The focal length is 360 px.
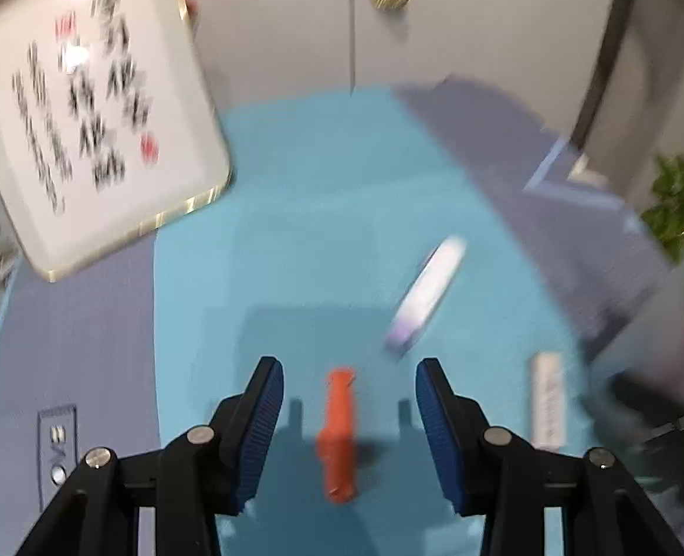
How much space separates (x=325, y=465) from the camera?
154 millimetres

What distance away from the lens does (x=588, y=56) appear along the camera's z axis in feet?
1.673

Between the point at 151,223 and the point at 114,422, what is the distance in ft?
0.496

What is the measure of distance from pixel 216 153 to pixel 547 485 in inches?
10.95

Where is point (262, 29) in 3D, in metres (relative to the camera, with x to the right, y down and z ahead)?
(-0.121, -0.368, 0.433)

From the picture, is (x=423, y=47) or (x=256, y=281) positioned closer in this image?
(x=256, y=281)

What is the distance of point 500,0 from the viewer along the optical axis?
1.398ft

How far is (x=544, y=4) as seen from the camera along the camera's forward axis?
1.396 feet

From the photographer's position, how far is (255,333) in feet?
0.650

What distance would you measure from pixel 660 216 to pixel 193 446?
1.865 ft

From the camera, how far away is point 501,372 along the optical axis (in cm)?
17.7

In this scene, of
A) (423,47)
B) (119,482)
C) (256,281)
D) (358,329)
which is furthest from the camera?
(423,47)

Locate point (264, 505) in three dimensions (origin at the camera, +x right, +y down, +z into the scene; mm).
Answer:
(-37, 106, 142)

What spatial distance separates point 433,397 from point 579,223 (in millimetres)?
237

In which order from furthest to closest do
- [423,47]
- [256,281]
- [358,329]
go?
[423,47]
[256,281]
[358,329]

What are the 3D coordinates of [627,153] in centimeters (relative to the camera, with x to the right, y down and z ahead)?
(67.3, -29.4, 61.3)

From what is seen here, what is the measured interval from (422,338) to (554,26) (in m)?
0.670

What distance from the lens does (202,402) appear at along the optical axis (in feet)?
0.571

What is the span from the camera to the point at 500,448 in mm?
68

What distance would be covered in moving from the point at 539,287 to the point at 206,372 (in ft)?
0.688

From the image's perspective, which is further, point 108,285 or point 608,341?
point 108,285

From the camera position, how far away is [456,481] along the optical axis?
0.214 ft
